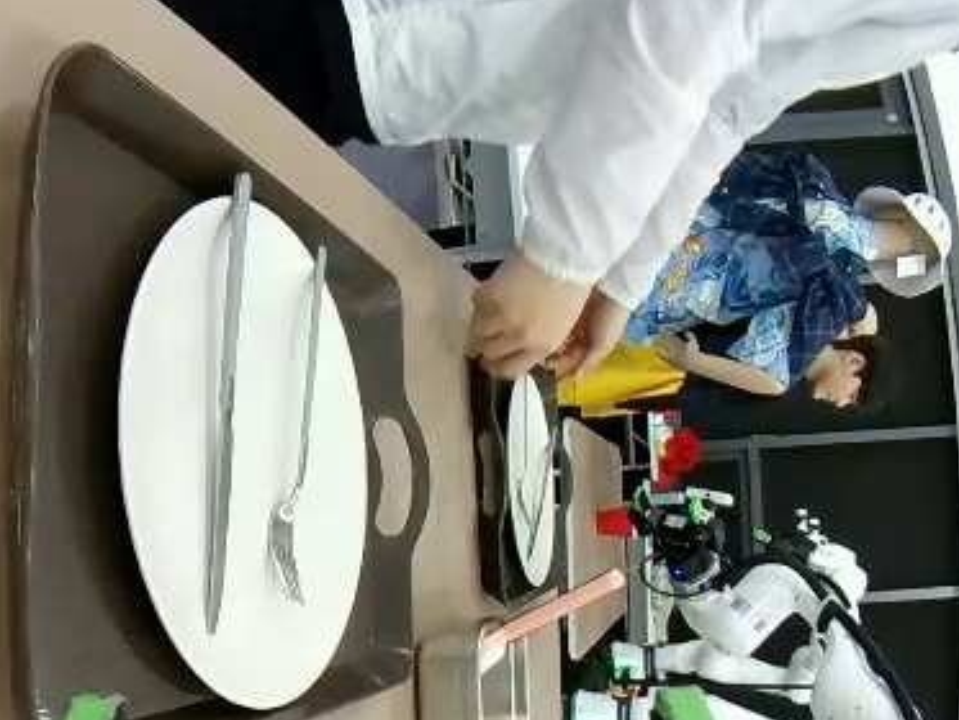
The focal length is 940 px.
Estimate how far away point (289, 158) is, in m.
0.569
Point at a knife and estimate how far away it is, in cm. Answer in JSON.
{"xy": [240, 186], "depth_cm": 44.0}
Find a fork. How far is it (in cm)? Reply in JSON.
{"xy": [281, 533], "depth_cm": 49.3}
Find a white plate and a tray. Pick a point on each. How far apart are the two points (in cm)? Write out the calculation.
White plate: at (268, 649), depth ≈ 46.4 cm
Tray: at (119, 158), depth ≈ 39.6 cm
Offset in the image plane ≈ 23.9 cm
Depth offset = 46.4 − 39.6 = 6.8 cm
Distance = √(offset in the image plane² + depth offset²) = √(23.9² + 6.8²) = 24.8 cm
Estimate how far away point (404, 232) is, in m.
0.781
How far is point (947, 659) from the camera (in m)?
3.975
